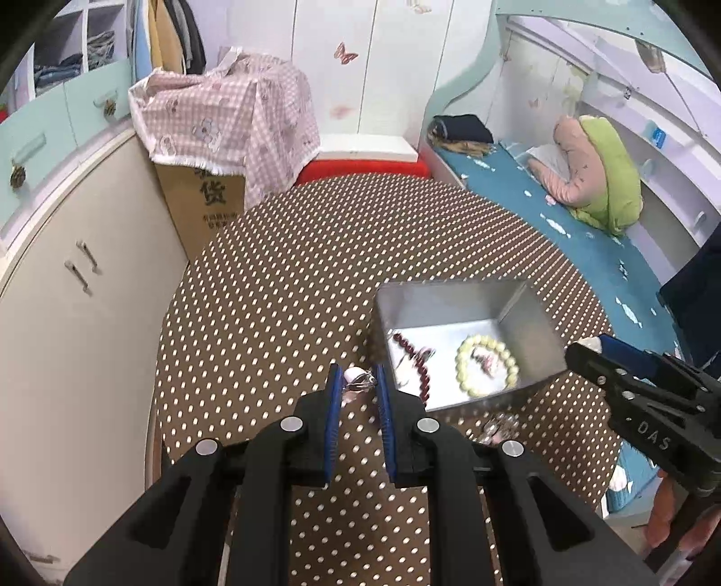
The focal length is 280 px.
How far is the pink checked cloth located at (225, 122) beyond point (526, 429) as seen from the camera?
Looks like 42.7 cm.
What is the depth value of the metal clasp located at (356, 379)?
It's 13.3 cm away.
For this image, determine the depth of the grey metal box located at (532, 329).
21.7 cm.
Need the camera-distance difference: point (495, 221) minus the brown dotted tablecloth located at (289, 289).
Roughly 11.6 cm.
Range to point (297, 320)?
It's about 25.7 cm away.
